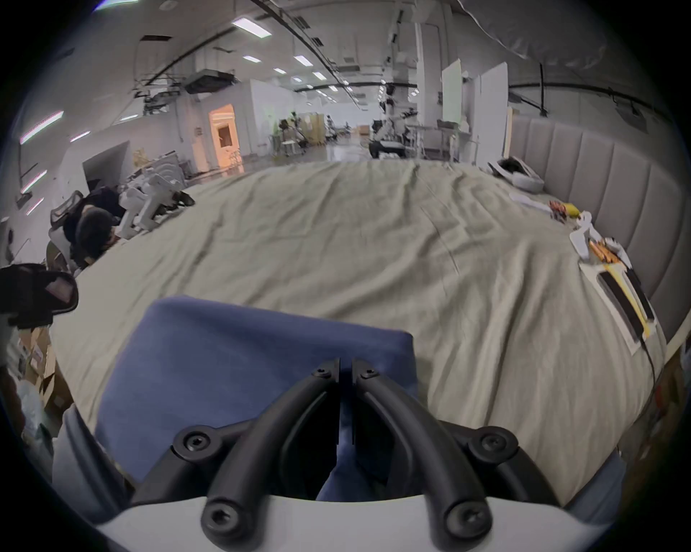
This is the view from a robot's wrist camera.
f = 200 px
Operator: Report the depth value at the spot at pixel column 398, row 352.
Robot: 0.4 feet
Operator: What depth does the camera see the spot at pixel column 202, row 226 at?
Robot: 1.2 feet
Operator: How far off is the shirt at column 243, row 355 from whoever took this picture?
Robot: 0.4 feet
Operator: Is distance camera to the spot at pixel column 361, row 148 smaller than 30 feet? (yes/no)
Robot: Yes
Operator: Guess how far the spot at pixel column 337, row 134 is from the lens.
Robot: 18.2 feet
